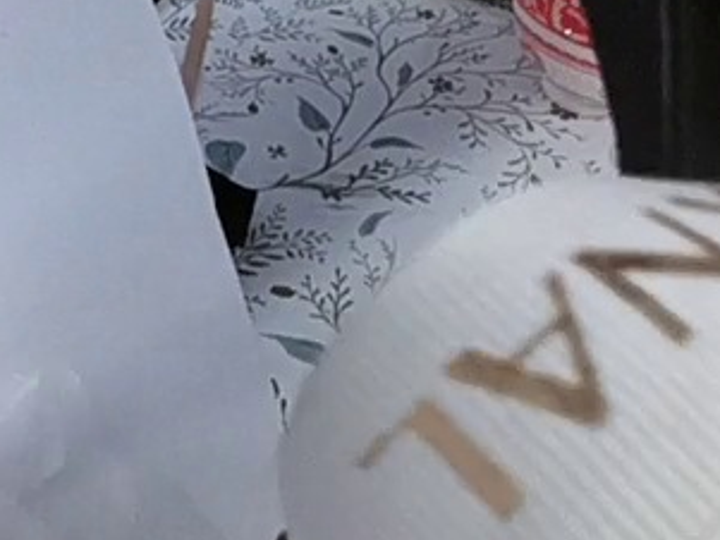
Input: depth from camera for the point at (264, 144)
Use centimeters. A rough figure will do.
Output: 40 cm
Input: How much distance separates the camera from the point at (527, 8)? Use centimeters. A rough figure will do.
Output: 44 cm
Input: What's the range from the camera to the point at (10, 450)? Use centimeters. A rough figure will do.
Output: 18 cm
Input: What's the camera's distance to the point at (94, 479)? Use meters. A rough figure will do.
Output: 0.19 m
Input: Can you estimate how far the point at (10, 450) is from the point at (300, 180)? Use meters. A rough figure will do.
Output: 0.23 m
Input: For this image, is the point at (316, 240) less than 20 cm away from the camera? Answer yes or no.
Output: no
